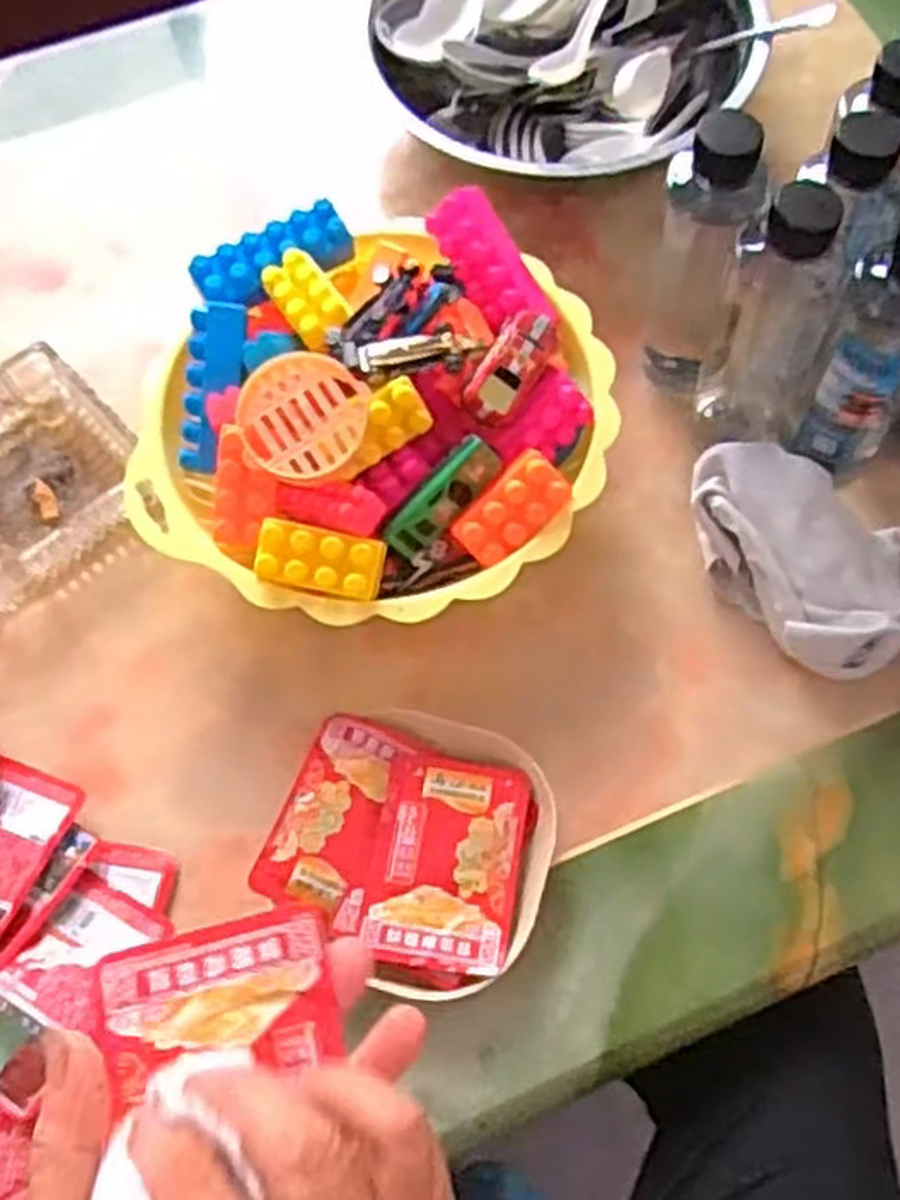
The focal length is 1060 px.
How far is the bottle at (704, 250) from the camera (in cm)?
56.2
